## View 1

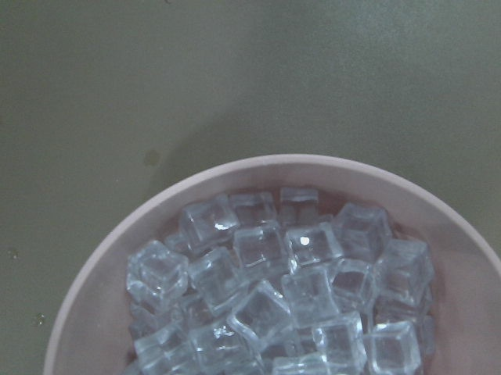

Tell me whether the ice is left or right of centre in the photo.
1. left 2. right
2

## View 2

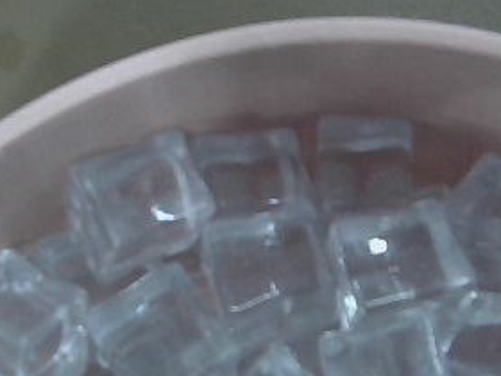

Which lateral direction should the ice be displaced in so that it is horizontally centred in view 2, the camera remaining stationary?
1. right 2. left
1

